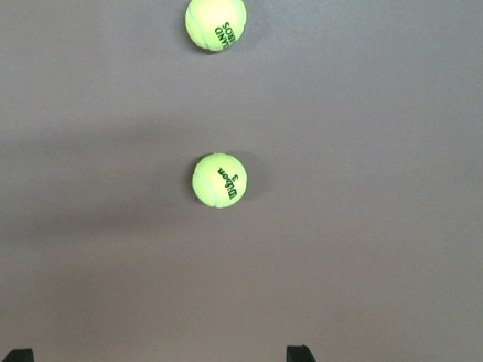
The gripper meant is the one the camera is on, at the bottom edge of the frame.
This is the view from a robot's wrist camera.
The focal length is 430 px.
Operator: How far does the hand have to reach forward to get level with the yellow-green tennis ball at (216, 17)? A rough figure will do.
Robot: 0.32 meters.
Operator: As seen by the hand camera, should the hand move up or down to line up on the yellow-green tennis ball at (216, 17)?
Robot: Up.
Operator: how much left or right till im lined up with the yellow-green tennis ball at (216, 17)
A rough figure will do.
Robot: 0.04 meters to the right.
